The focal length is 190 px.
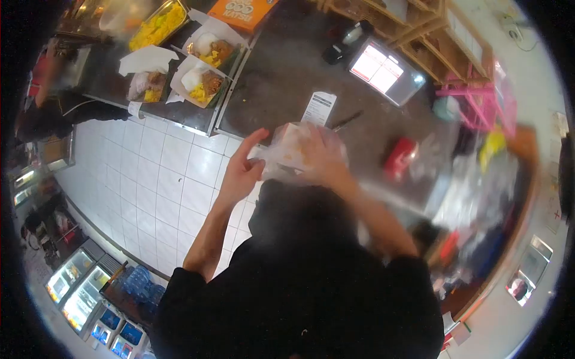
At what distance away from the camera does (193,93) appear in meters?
0.516

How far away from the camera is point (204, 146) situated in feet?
4.551

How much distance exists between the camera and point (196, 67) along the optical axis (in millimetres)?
464

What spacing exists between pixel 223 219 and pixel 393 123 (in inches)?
26.22

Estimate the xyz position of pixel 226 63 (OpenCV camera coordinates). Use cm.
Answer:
(-22.3, -38.7, 50.6)

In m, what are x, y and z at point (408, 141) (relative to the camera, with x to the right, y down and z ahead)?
(0.475, -0.153, 0.640)

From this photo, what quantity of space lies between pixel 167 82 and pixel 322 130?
555mm

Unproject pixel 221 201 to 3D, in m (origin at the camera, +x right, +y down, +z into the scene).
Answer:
(-0.138, 0.044, 0.338)

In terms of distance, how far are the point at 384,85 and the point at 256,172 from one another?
53.6 cm

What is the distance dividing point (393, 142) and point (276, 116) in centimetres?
46.7

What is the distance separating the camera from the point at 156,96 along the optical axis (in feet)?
1.592

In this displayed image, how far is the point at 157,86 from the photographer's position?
0.468m

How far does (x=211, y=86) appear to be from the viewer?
50.0 centimetres

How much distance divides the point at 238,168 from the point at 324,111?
1.244ft

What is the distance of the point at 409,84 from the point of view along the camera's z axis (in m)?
0.496

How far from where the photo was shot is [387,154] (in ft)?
2.215

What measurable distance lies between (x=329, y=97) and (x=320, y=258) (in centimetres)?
49.3

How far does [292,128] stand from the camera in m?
0.489
